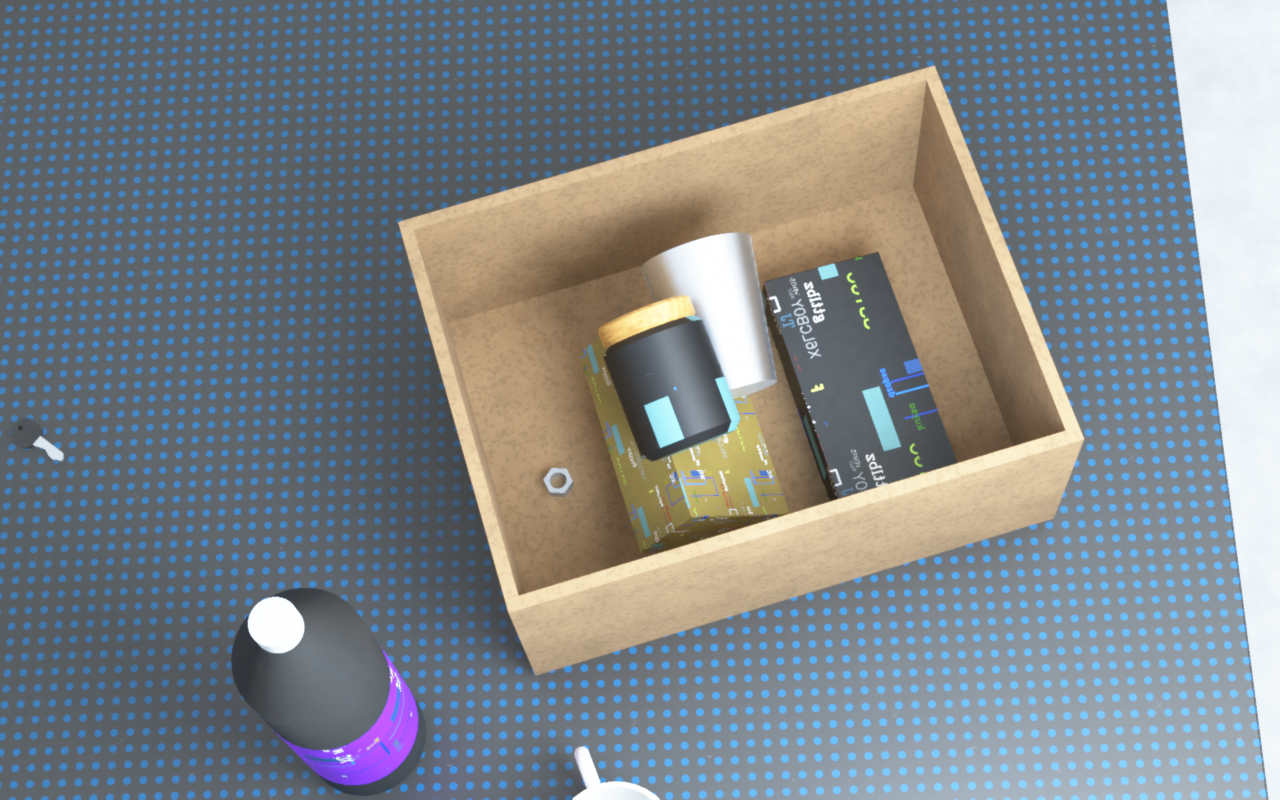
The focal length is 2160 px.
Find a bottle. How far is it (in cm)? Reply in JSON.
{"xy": [329, 690], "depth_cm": 132.6}
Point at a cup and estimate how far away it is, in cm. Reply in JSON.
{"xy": [721, 303], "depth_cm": 151.7}
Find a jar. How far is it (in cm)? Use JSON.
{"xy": [668, 378], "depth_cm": 145.1}
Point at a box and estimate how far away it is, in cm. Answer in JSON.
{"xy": [855, 376], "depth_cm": 159.9}
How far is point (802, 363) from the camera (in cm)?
160.3
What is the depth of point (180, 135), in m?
1.759
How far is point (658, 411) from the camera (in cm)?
145.3
